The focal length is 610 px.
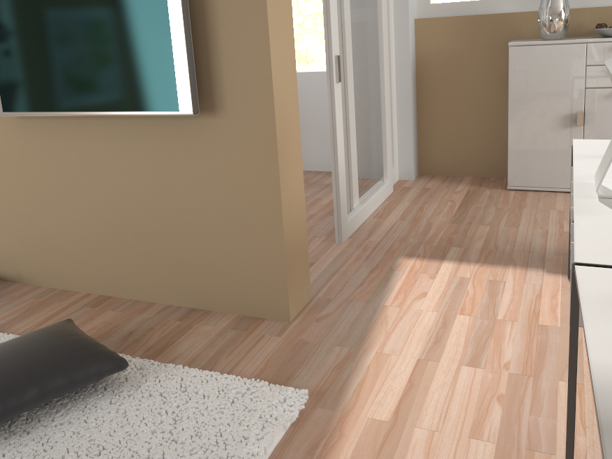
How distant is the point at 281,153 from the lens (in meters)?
2.63

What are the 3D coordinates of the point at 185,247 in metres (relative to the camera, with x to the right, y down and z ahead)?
(-0.57, 0.08, 2.95)

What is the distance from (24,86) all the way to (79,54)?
1.26 ft

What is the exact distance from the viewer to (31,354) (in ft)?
7.46

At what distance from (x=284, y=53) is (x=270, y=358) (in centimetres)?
128

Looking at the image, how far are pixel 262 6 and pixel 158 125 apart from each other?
0.76 metres

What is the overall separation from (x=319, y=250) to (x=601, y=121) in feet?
7.28

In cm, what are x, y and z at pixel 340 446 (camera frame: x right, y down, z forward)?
(11, 68, 204)

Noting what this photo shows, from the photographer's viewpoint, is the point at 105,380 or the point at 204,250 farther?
the point at 204,250

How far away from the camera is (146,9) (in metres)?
2.48

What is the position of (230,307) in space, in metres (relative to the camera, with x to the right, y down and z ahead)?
(-0.36, 0.36, 2.96)

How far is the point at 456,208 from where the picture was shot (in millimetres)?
4279

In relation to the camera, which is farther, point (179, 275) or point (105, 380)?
point (179, 275)

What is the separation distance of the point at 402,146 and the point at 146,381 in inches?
127

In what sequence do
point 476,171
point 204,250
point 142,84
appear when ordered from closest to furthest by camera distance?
1. point 142,84
2. point 204,250
3. point 476,171

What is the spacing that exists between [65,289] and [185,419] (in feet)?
4.99

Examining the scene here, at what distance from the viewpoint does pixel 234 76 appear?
2561 millimetres

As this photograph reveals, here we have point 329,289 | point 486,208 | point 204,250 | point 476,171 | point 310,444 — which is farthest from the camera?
point 476,171

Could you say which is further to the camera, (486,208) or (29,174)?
(486,208)

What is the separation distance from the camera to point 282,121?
2615mm

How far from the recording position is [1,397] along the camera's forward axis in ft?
6.86

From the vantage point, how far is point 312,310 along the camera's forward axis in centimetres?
295

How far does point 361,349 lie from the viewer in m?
2.59
